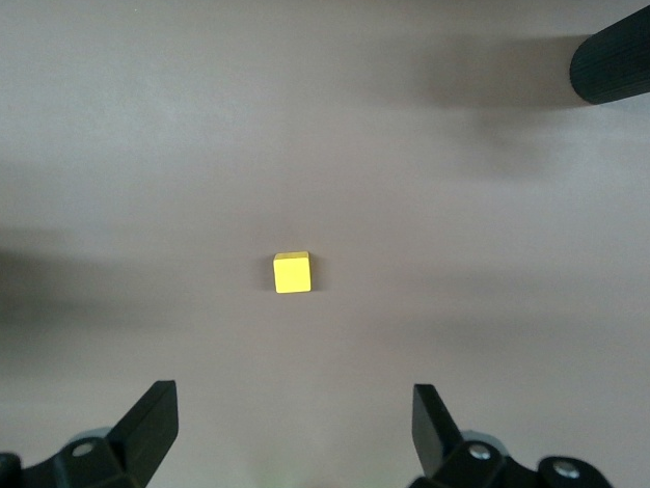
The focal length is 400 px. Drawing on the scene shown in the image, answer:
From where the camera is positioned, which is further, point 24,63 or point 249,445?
point 249,445

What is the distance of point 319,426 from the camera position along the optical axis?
67.1 centimetres

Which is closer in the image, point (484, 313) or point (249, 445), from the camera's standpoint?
point (484, 313)

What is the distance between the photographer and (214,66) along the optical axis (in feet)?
1.867

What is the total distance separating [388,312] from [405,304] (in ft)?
0.093

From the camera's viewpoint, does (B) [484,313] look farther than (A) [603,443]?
No

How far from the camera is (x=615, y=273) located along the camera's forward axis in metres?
0.621

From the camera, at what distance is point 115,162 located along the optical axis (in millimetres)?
593

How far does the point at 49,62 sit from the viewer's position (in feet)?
1.864

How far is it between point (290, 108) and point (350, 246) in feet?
0.725

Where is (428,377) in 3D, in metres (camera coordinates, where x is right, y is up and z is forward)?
(0.169, -0.219, 0.654)

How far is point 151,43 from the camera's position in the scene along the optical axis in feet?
1.848

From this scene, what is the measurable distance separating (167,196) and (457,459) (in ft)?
1.910

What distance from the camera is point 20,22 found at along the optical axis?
0.559 metres

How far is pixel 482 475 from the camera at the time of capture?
95mm

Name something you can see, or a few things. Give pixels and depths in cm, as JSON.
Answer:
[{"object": "yellow block", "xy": [293, 274], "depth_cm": 56.0}]

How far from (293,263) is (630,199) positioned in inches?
20.30

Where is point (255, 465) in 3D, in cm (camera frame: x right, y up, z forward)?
(-11.9, -38.3, 68.6)
